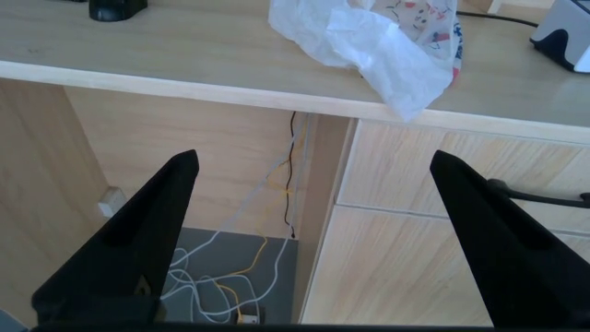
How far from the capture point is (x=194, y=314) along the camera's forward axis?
1.020 meters

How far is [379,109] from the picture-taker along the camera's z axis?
11.30 inches

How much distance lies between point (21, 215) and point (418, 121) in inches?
37.81

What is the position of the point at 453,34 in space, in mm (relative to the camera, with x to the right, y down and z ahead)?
(171, -152, 331)

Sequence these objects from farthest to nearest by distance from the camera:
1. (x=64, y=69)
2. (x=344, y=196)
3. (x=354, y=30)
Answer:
(x=344, y=196) → (x=64, y=69) → (x=354, y=30)

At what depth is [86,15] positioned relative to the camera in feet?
1.306

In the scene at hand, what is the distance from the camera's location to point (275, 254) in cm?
116.5

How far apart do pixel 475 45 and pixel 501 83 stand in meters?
0.117

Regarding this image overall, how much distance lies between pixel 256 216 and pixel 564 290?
110.1cm

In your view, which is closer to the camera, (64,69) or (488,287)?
(488,287)

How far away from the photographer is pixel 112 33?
360 mm

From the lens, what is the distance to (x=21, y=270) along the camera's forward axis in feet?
2.614

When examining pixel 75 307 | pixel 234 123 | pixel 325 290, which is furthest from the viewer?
pixel 234 123

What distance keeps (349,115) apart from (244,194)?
32.23 inches

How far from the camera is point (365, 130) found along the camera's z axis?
0.310 m

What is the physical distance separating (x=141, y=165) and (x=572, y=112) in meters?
1.062

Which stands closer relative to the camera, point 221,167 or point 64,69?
point 64,69

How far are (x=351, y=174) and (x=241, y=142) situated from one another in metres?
0.616

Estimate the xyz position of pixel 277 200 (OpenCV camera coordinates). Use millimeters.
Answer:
(-64, 95, 1073)

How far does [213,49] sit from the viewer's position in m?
0.348

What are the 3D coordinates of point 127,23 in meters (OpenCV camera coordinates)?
(-0.216, -0.192, 0.386)

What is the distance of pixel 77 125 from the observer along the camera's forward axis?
90.1cm

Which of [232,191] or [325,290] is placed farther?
[232,191]
